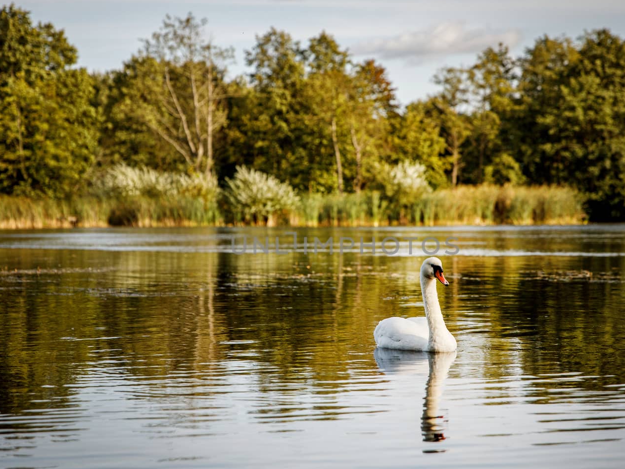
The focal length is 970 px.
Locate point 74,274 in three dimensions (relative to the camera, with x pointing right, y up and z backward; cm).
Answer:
(-532, -90, -2195)

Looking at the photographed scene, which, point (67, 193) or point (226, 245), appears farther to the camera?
point (67, 193)

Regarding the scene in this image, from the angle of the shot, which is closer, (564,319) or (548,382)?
(548,382)

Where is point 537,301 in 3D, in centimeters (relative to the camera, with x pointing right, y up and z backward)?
(360, -107, -1544)

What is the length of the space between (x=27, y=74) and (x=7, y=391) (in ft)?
222

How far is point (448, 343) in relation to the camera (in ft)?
32.1

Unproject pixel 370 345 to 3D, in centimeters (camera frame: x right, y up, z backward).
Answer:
(63, -121, -1064)

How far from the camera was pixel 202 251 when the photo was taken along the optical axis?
32.3m

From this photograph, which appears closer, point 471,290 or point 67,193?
point 471,290

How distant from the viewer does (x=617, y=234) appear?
152 ft

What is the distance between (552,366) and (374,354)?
1.87 metres

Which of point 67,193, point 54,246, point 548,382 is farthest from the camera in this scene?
point 67,193

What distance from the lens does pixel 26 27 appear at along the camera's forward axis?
73.5 meters

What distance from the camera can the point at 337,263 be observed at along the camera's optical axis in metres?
25.6

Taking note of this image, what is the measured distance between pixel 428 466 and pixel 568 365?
3934mm

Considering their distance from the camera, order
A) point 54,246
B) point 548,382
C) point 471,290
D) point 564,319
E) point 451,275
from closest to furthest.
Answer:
point 548,382, point 564,319, point 471,290, point 451,275, point 54,246

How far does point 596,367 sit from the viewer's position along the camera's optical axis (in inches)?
351

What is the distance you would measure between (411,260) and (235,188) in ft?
106

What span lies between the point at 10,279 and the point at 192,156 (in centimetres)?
5819

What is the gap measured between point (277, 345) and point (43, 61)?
6877 centimetres

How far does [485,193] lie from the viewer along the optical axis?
193ft

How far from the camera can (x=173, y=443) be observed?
6199 mm

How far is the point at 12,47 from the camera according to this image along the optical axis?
71986 mm
